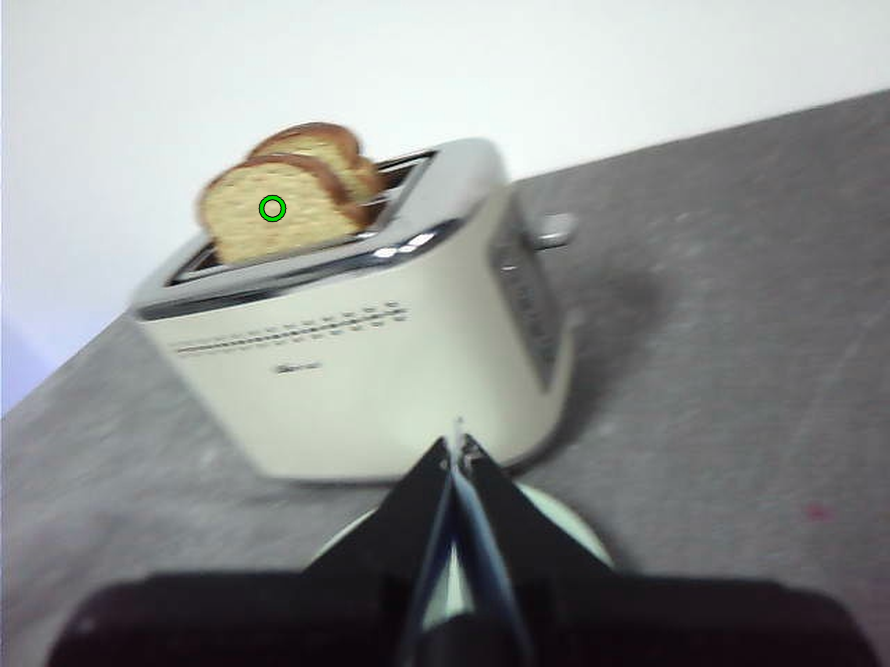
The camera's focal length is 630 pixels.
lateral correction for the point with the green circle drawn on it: left 0.104 metres
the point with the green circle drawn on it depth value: 0.357 metres
